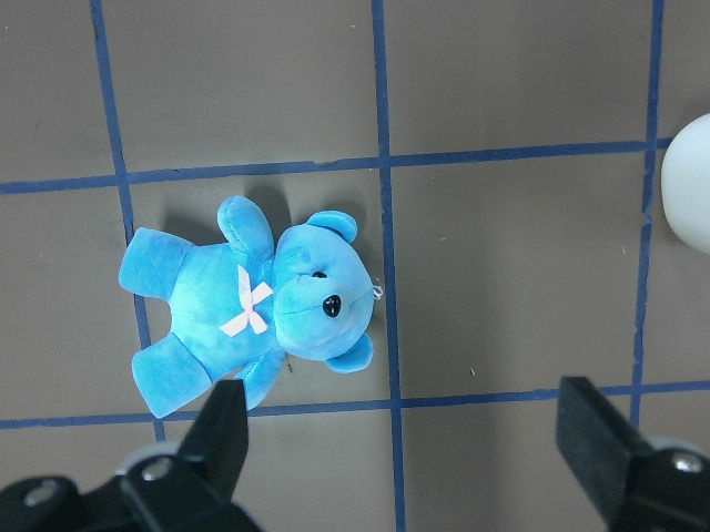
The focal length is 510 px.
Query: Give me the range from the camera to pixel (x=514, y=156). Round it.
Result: 18in
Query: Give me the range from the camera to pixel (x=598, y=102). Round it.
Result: 18in
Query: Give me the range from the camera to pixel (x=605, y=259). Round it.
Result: 19in
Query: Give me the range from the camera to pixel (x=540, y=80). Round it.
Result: 18in
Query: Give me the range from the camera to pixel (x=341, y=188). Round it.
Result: 18in
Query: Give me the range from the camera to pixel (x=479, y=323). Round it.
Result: 19in
